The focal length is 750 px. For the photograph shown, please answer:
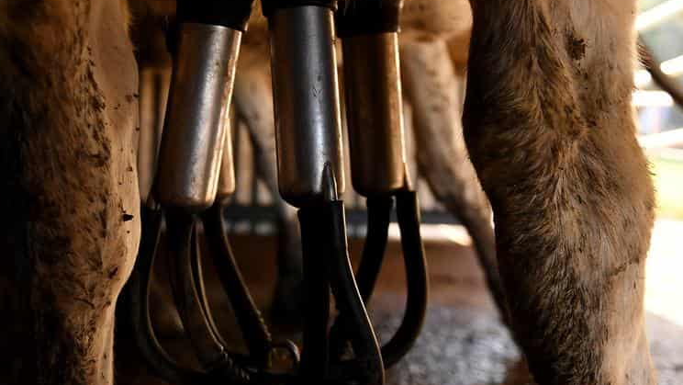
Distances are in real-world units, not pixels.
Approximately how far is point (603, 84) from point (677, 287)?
10.1 ft

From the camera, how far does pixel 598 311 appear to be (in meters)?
1.12

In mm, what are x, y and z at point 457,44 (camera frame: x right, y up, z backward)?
(443, 571, -2925)

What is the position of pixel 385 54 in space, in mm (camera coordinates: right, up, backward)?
(77, 250, -1364)

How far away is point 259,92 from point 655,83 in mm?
1815

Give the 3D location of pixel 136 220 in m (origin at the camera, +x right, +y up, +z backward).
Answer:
(-0.33, -0.04, -1.18)

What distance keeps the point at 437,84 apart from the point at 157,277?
4.89 ft

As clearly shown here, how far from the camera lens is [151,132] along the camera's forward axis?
224 inches

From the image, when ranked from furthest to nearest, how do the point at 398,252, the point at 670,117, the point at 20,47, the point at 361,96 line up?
the point at 670,117 > the point at 398,252 > the point at 361,96 > the point at 20,47

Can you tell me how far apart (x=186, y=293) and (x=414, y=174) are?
14.8 feet

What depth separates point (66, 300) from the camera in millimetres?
1134

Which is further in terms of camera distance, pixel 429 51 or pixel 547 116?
pixel 429 51

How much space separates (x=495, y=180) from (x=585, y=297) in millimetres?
208

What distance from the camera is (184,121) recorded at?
3.76ft

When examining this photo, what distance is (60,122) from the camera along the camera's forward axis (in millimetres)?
1088

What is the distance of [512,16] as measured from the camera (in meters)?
1.07

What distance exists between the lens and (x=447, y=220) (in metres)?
5.72

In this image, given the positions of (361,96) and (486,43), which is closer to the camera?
(486,43)

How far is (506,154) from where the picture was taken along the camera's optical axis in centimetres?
109

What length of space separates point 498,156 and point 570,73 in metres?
0.16

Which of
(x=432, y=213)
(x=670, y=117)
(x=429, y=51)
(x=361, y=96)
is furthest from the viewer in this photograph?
(x=670, y=117)

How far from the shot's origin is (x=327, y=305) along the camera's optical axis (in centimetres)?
114

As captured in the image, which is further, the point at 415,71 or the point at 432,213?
the point at 432,213
